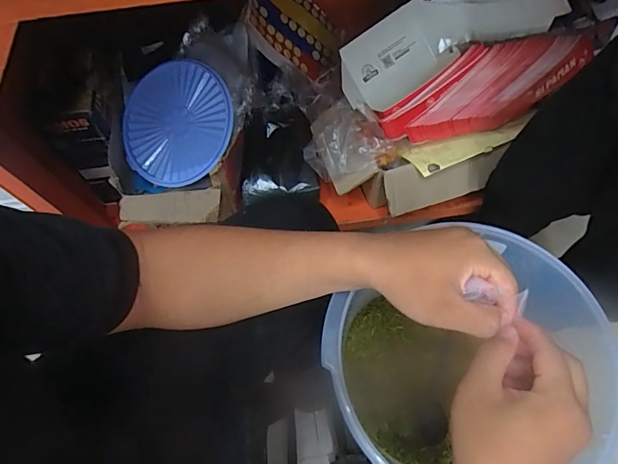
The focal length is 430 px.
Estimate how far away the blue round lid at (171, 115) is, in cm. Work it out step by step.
Opposite edges: (178, 59), (177, 188)
Actual size: about 25.6 cm
Size in the image = sqrt((178 - 177)^2 + (188 - 59)^2) = 129 px
Distance = focal length * actual size / size in the image = 430 * 25.6 / 129 = 85.3 cm
